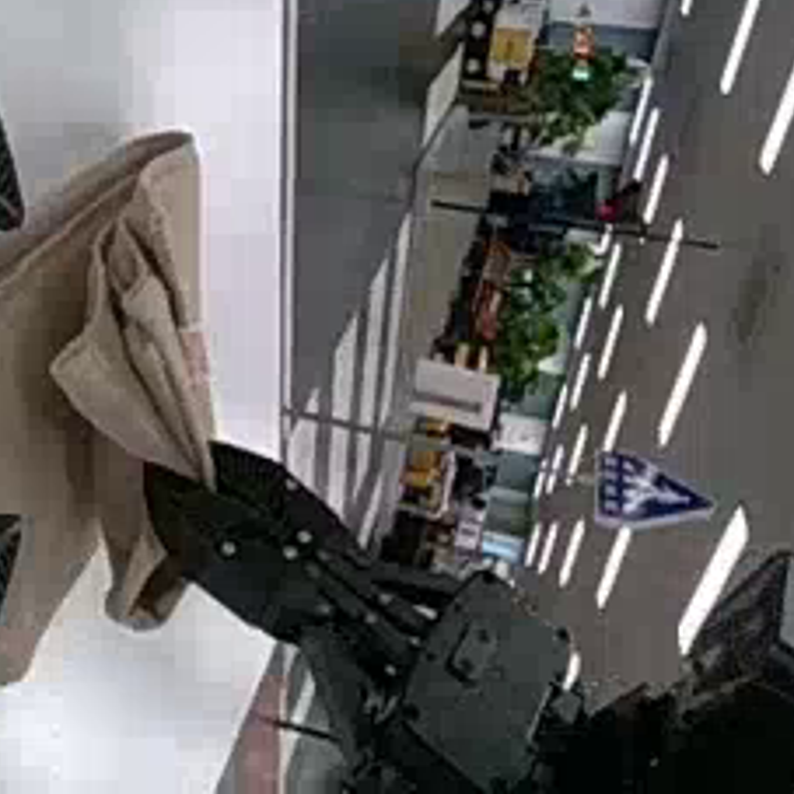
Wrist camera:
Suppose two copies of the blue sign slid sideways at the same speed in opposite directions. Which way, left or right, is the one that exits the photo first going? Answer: Right.
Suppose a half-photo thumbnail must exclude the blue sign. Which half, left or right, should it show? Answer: Left.
